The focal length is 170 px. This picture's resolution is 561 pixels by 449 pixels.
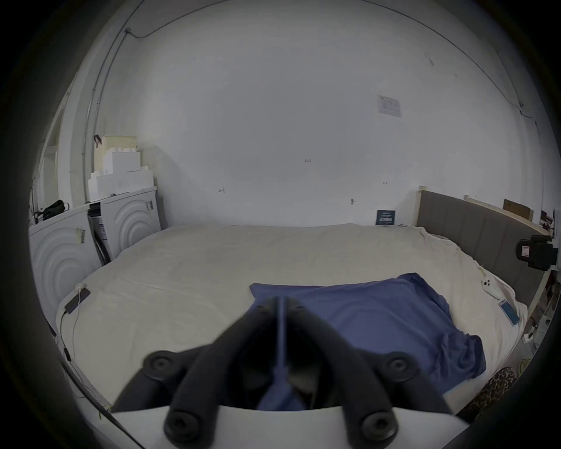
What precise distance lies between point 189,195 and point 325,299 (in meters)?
1.27

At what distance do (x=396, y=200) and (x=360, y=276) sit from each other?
0.92 metres

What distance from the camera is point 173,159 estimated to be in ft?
3.76

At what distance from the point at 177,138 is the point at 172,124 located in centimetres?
16.7

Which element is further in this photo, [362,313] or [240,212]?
[240,212]

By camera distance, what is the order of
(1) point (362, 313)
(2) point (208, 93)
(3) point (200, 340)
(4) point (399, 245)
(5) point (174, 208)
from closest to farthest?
(3) point (200, 340), (1) point (362, 313), (4) point (399, 245), (2) point (208, 93), (5) point (174, 208)

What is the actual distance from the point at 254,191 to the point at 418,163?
1.36 meters

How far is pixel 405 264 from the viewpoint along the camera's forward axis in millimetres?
581

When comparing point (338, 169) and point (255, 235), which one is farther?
point (338, 169)

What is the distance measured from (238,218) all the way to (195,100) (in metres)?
1.07

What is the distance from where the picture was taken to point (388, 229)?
1018 millimetres

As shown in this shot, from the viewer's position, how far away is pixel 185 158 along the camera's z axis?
1140 millimetres

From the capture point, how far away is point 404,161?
100.7cm

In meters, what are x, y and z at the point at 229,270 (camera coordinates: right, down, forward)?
(-0.200, 0.176, 0.608)

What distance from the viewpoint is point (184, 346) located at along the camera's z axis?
281mm

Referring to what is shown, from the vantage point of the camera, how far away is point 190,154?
44.45 inches

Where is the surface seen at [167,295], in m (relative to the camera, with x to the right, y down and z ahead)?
(-0.380, 0.236, 0.439)

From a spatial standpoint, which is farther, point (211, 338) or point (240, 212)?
point (240, 212)

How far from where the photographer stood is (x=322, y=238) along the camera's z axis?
91.2 cm

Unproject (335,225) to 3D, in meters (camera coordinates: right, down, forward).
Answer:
(0.387, 0.003, 1.143)

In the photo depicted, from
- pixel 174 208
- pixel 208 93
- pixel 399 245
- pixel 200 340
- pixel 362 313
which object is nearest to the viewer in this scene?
pixel 200 340

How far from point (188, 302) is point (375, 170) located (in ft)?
4.38

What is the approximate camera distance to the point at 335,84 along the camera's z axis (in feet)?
2.91
